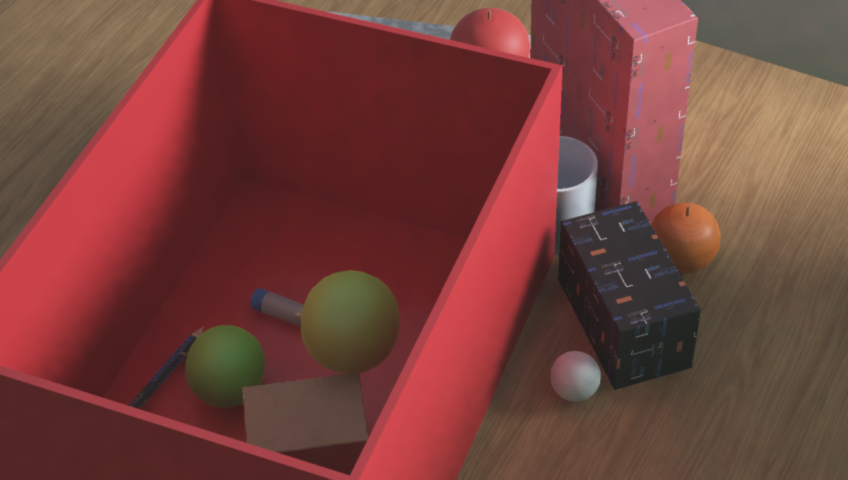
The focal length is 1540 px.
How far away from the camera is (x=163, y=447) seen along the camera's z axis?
970 millimetres

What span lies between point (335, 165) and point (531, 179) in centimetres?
23.6

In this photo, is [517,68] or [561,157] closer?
[517,68]

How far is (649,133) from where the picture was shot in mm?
1254

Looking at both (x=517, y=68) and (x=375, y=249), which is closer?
(x=517, y=68)

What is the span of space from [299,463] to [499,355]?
317 mm

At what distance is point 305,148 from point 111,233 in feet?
0.721

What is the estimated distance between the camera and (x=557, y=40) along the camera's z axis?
130.0 cm

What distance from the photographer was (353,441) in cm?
110.1

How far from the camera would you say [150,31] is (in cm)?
154.9

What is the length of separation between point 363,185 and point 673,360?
1.024ft

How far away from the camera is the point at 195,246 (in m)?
1.332

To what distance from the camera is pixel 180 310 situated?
4.250 feet

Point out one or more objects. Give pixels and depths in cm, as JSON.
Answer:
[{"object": "ball", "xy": [575, 376], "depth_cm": 119.5}, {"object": "box", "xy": [627, 295], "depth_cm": 119.7}]

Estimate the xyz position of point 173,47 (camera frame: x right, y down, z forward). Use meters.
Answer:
(-0.196, -0.150, 1.198)

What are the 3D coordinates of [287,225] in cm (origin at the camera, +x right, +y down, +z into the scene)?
(-12.1, -1.3, 135.7)

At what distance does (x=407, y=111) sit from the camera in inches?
49.29

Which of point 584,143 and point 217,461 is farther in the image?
point 584,143
